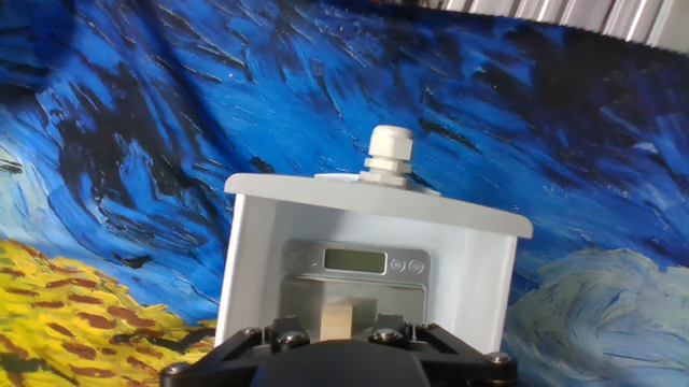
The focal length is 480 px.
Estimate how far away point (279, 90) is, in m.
0.449
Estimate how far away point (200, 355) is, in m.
0.470
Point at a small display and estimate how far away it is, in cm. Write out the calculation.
Pixel: (342, 259)
Edge pixels: (325, 258), (384, 263)
Size in the image = √((384 - 325)² + (263 - 258)²) = 59 px
Physical size ≈ 4.1 cm
Depth = focal length · physical size / size in the image = 480 · 4.1 / 59 = 33.4 cm
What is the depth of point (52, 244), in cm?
46.6
